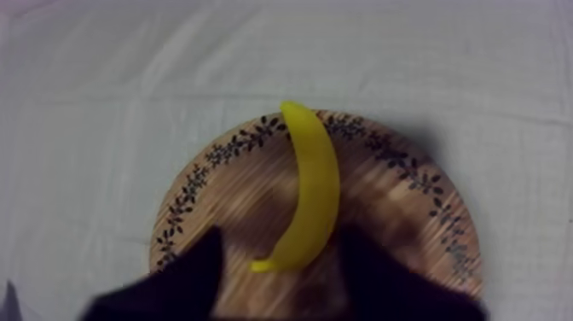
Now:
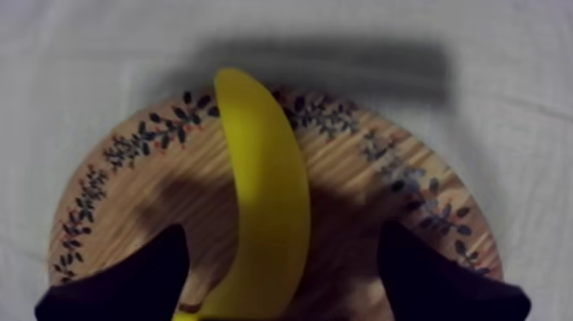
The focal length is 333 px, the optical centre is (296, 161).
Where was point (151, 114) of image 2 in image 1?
[240, 130]
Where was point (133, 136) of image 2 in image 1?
[228, 144]
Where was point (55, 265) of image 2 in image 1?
[158, 238]
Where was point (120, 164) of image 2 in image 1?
[218, 162]
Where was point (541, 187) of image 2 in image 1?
[497, 163]
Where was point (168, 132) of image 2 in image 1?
[252, 141]
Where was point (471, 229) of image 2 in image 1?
[443, 189]
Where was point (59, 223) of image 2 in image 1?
[166, 206]
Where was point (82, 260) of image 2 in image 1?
[182, 232]
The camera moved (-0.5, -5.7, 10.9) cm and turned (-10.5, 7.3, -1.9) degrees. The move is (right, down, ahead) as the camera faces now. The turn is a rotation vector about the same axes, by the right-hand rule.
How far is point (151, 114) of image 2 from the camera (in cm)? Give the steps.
Match in image 1: (240, 130)
Lens distortion: too large to triangulate
Depth ~ 16.9 cm
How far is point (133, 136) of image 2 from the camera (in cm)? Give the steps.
Match in image 1: (228, 144)
Lens distortion: too large to triangulate
Depth ~ 17.1 cm
